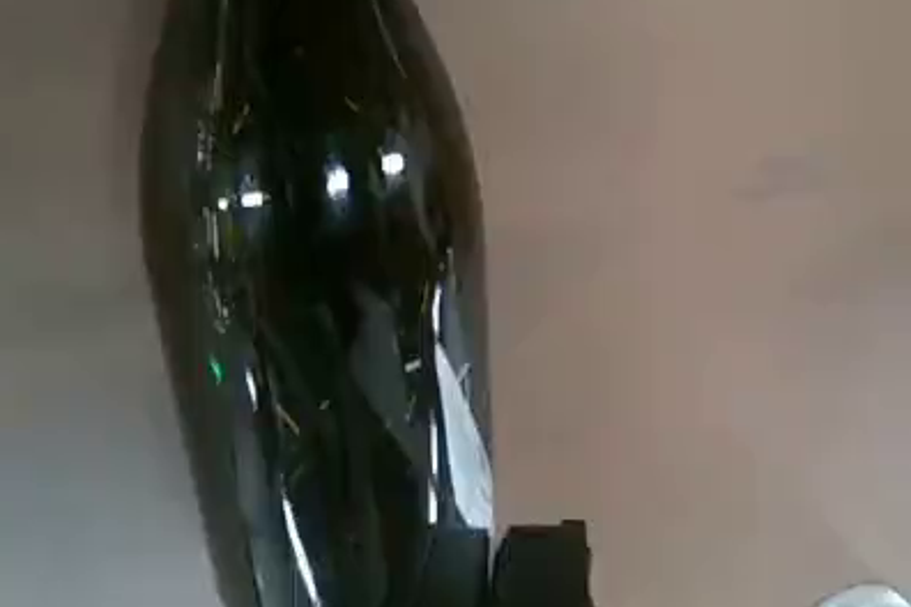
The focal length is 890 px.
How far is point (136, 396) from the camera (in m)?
0.274
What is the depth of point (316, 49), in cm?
19.3
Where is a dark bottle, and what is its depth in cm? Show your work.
Location: (309, 175)
Edge pixels: (144, 190), (475, 177)
Size in the image = √((475 - 144)² + (190 - 177)²) = 331 px
Real size ≈ 7.7 cm
Depth = focal length · real size / size in the image = 890 · 7.7 / 331 = 20.7 cm
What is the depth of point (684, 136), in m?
0.313
